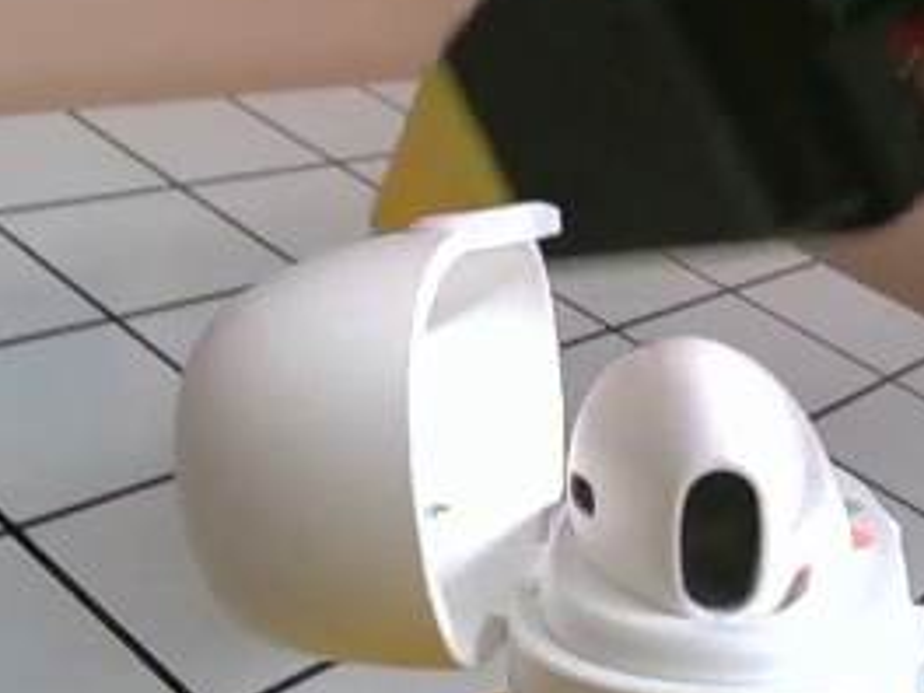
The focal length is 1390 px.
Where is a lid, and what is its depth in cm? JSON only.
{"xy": [369, 404], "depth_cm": 7.6}
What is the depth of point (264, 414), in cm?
7.8
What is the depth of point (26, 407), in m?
0.48
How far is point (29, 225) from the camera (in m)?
0.60
